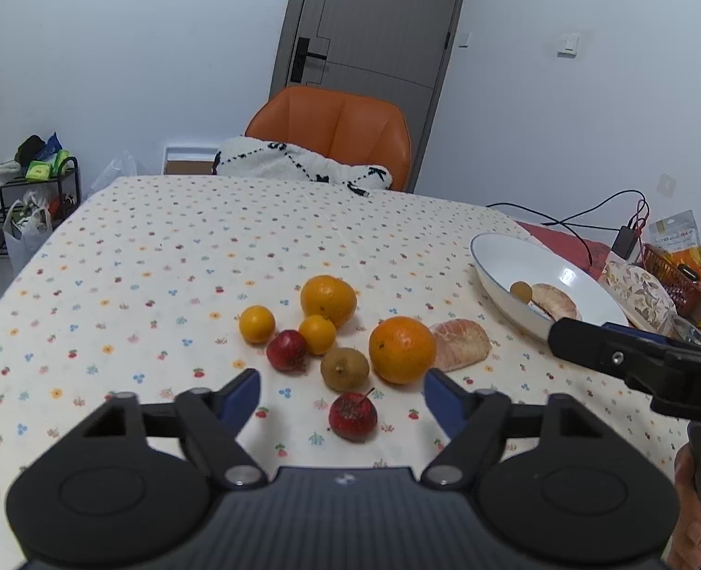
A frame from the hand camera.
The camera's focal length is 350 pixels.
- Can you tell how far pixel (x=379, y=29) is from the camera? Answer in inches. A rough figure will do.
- about 53 inches
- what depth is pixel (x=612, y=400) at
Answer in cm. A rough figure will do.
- about 23 centimeters
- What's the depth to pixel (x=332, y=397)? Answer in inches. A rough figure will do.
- about 8 inches
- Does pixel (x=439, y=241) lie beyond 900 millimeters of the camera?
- no
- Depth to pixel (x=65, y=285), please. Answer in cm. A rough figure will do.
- about 21 centimeters
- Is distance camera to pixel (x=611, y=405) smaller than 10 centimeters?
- no
